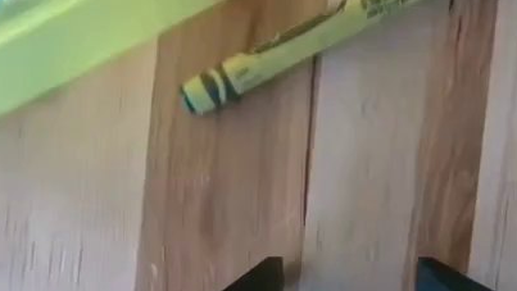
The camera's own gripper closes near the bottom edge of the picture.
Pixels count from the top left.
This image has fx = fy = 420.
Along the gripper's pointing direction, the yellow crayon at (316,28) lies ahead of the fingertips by 0.6 inches.
